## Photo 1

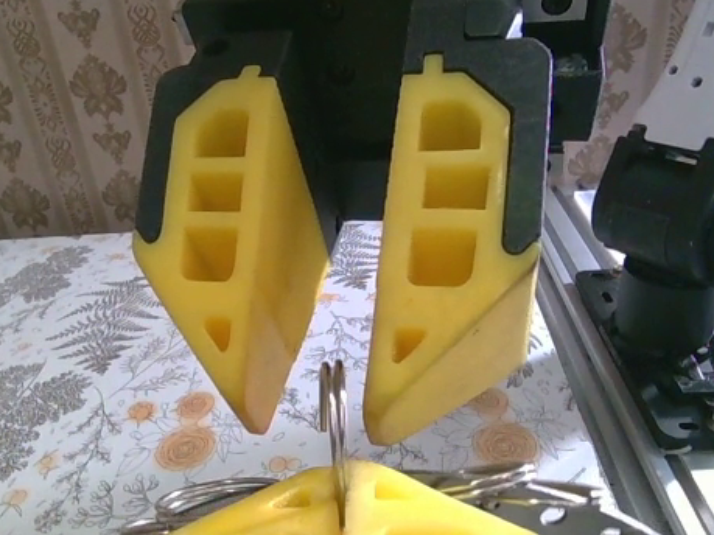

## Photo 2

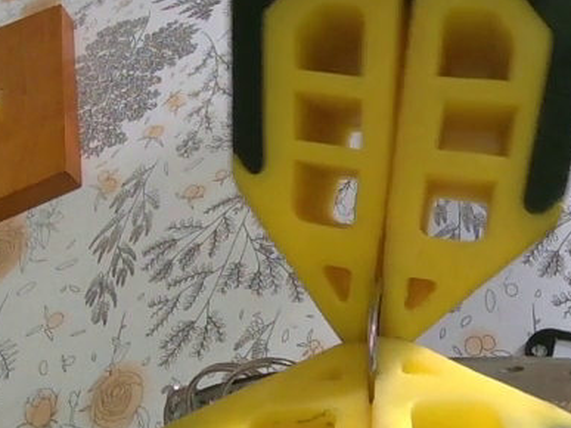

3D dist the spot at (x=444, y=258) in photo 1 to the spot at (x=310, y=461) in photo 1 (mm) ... 298
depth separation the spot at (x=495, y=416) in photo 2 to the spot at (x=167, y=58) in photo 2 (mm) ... 376
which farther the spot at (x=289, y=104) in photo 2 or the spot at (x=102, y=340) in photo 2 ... spot at (x=102, y=340) in photo 2
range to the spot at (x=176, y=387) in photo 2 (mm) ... 285
